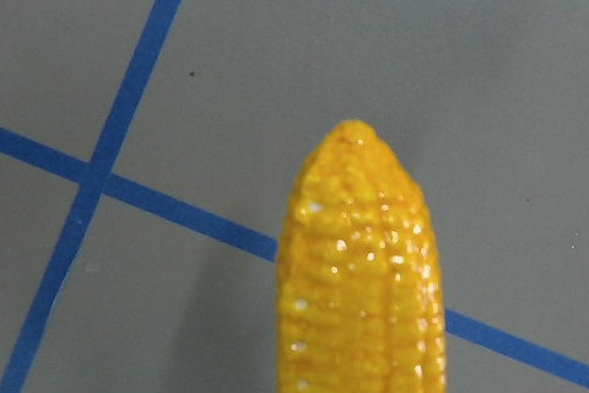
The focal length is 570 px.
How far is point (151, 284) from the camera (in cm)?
24.8
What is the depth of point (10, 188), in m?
0.244
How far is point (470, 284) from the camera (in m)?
0.253
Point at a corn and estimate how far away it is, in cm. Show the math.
Location: (361, 312)
Edges: (277, 277), (439, 277)
Size in the image = 439 - 277 = 162 px
Actual size ≈ 3.8 cm
Depth = focal length · actual size / size in the image = 570 · 3.8 / 162 = 13.4 cm
